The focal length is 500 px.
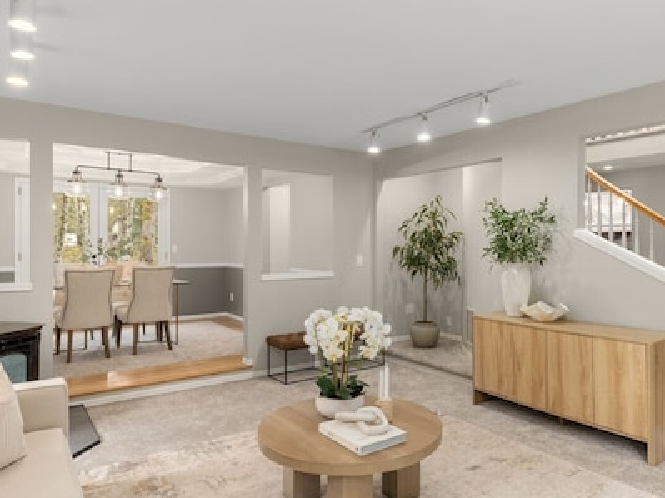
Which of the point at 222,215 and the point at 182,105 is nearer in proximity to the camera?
the point at 182,105

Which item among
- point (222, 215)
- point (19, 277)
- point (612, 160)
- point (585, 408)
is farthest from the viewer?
point (222, 215)

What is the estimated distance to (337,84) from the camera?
3562 mm

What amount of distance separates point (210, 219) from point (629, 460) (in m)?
7.45

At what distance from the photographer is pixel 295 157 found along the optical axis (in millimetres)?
5558

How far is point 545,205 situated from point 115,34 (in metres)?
3.25

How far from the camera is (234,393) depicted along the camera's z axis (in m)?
4.75

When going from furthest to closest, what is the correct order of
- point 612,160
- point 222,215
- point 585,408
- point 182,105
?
point 222,215
point 612,160
point 182,105
point 585,408

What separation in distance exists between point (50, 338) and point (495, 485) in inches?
141

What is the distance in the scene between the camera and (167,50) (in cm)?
306

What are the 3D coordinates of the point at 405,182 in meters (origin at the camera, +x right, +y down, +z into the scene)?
(1.01, -0.90, 6.71)

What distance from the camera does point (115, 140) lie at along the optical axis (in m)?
4.58

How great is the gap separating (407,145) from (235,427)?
335 centimetres

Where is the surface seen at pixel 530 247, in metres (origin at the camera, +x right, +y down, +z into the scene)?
(1.62, -0.02, 3.95)

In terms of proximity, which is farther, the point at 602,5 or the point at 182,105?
the point at 182,105

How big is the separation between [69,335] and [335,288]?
2.91 m

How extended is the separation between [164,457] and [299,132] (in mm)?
3115

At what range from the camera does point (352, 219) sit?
234 inches

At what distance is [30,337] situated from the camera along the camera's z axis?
3900 millimetres

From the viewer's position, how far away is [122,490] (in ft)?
9.70

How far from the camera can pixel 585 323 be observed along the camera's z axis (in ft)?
12.2

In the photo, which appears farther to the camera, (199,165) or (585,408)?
(199,165)

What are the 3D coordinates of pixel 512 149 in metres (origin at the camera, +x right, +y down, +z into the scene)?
(1.61, -0.89, 4.34)
